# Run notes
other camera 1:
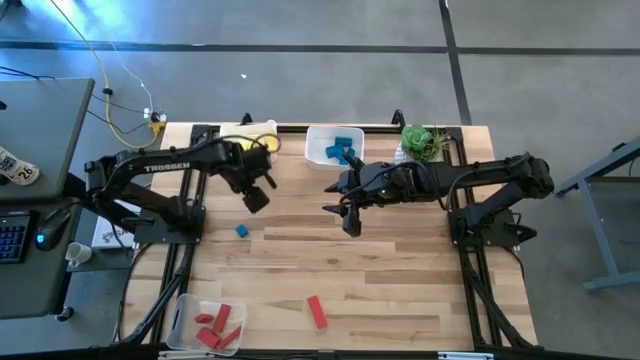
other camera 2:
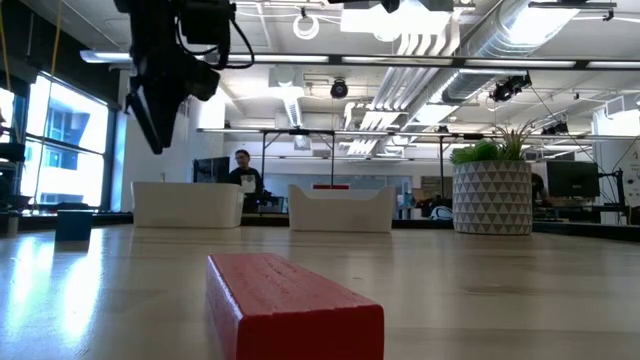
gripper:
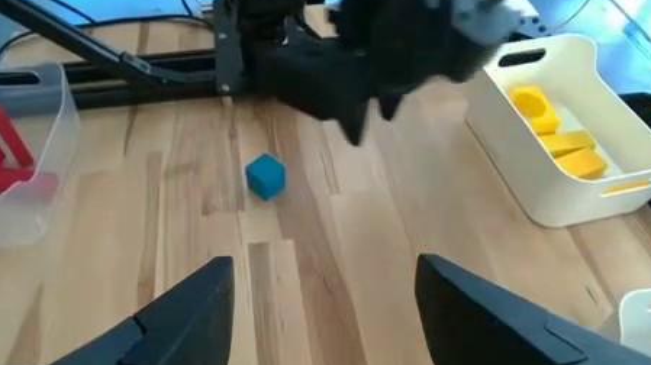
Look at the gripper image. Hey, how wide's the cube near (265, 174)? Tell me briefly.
The cube near (265, 174) has a width of 1.7 inches.
